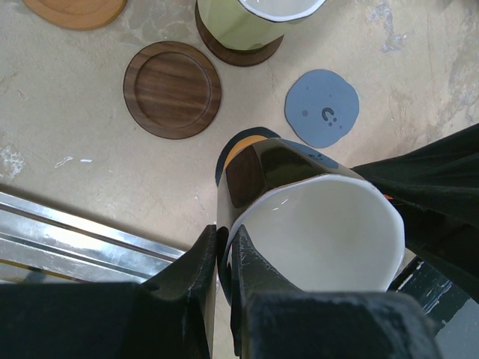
Does the grey-blue coaster at <322, 108> appear to the left or to the right of the brown coaster at <172, 86> in the frame?
right
Does the brown coaster at <172, 86> span more than 4 cm in width?
Yes
